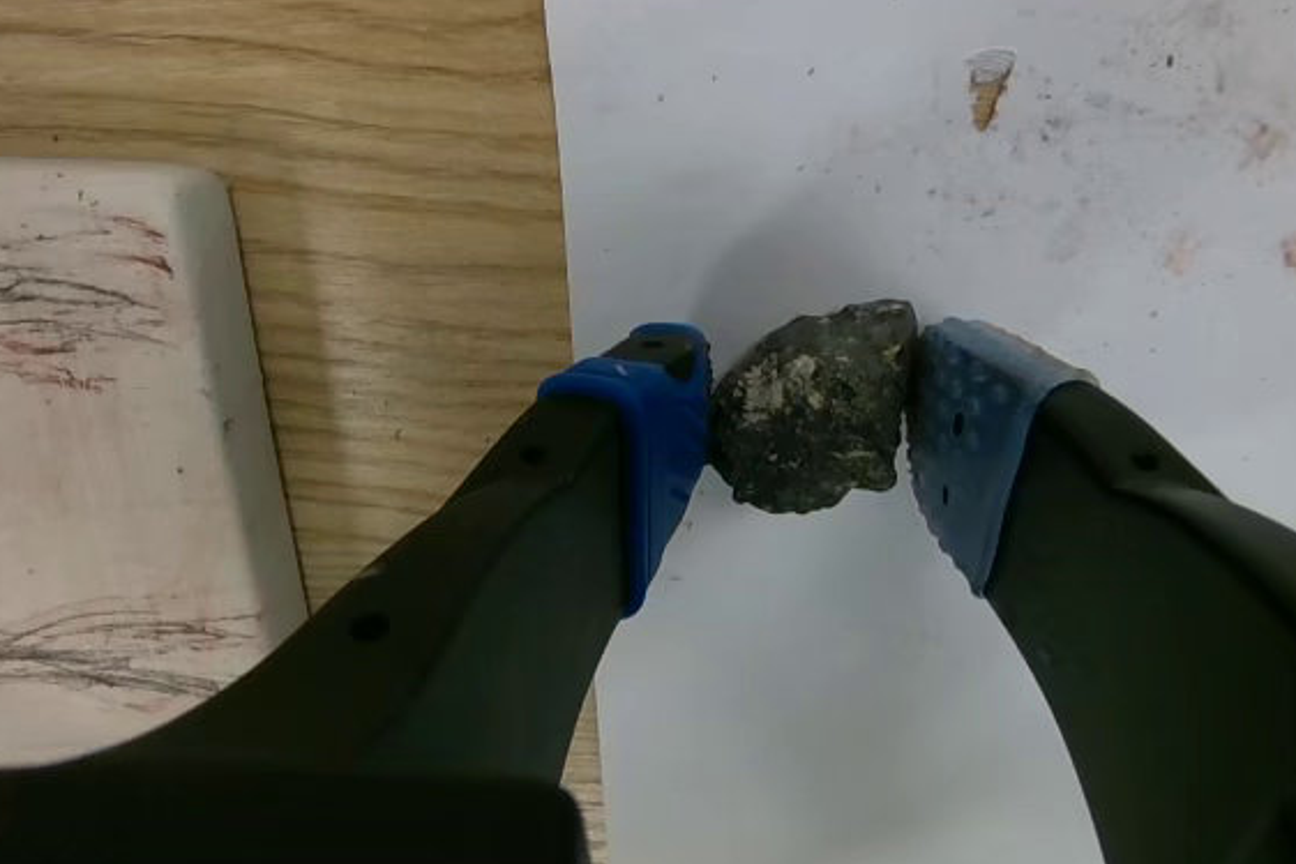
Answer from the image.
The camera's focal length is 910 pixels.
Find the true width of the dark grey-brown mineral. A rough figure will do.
3 cm
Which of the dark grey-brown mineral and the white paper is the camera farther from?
The dark grey-brown mineral
